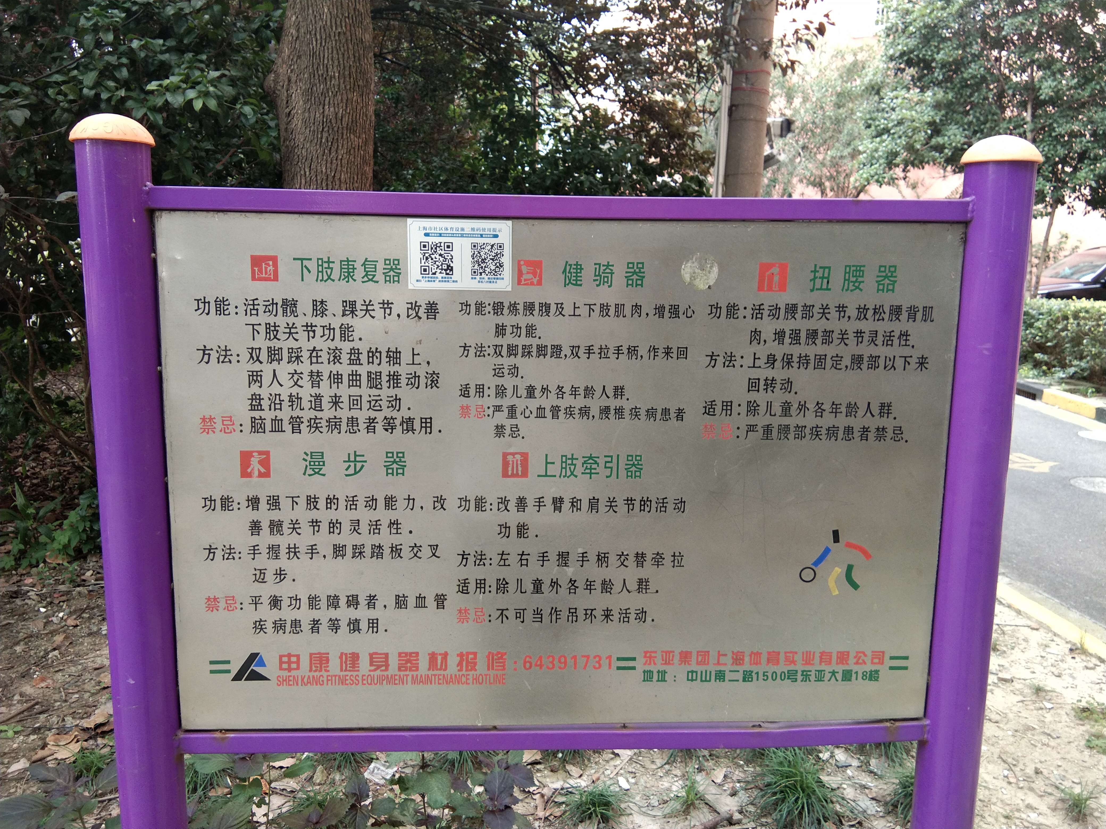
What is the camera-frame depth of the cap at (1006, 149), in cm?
157.9
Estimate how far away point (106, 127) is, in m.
1.46
